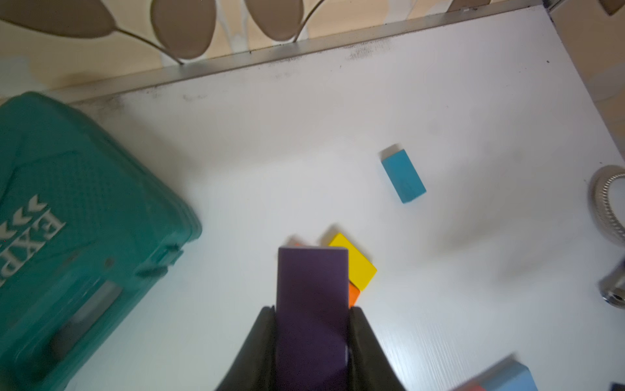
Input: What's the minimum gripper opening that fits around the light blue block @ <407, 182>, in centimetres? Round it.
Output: 3 centimetres
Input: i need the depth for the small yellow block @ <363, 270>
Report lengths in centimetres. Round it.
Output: 24 centimetres
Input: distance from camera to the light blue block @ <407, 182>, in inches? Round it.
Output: 11 inches
